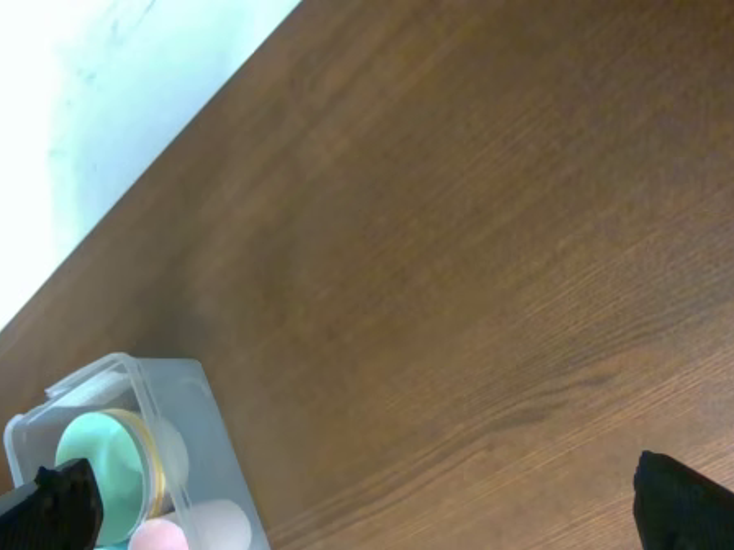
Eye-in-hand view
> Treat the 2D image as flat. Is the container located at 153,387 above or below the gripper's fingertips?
above
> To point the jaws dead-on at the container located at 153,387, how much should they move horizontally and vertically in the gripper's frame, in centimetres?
left 17.2 cm and down 18.8 cm
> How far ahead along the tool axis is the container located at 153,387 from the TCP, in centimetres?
30.2 cm
